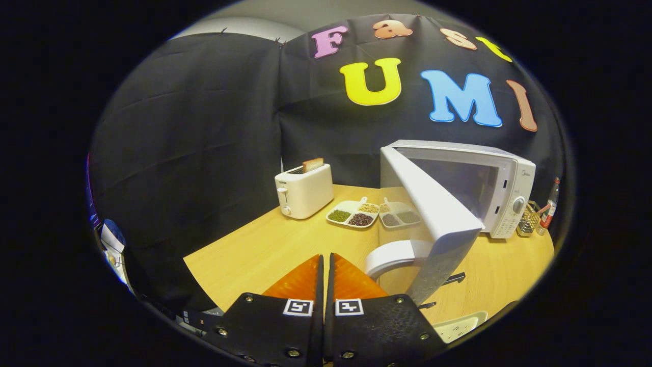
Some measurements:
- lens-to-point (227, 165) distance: 714 millimetres
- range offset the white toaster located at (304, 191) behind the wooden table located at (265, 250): 102 millimetres
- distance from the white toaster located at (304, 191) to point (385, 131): 495 millimetres
